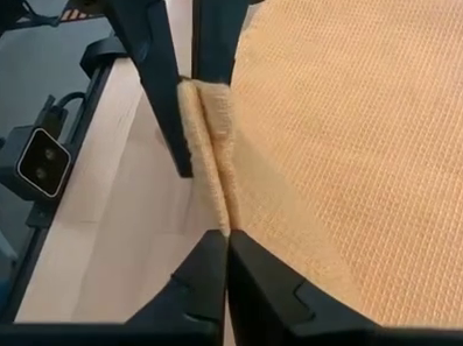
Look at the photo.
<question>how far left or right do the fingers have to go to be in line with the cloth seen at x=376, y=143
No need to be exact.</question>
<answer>Estimate: 4 inches right.</answer>
